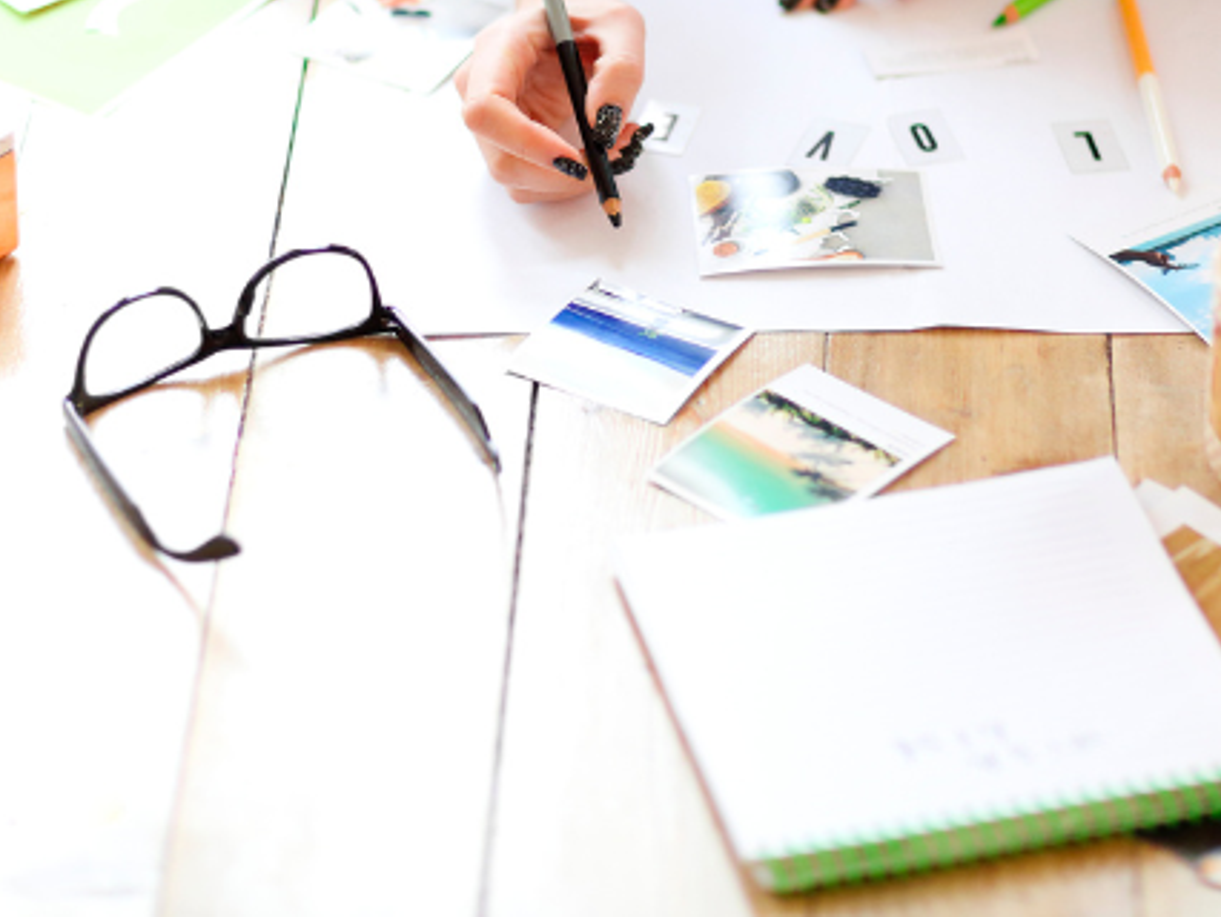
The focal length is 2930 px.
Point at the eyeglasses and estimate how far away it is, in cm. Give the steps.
Position in the image: (256, 322)
Endpoints: (61, 408), (394, 310)
Span in the image = sqrt((394 - 61)**2 + (408 - 310)**2) = 347 px
Real span ~ 11.7 cm
Depth = focal length * real span / span in the image = 2930 * 11.7 / 347 = 98.8 cm
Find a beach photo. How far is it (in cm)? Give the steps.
Position in the image: (795, 448)
Endpoints: (649, 477), (953, 437)
Span in the image = sqrt((953 - 649)**2 + (477 - 437)**2) = 307 px
Real span ~ 9.7 cm
Depth = focal length * real span / span in the image = 2930 * 9.7 / 307 = 92.6 cm
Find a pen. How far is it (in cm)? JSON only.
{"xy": [566, 44], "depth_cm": 100.3}
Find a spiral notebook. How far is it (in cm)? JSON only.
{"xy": [944, 677], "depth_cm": 83.8}
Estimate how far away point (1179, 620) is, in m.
0.854
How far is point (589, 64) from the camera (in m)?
1.026
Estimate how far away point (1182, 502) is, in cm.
90.4
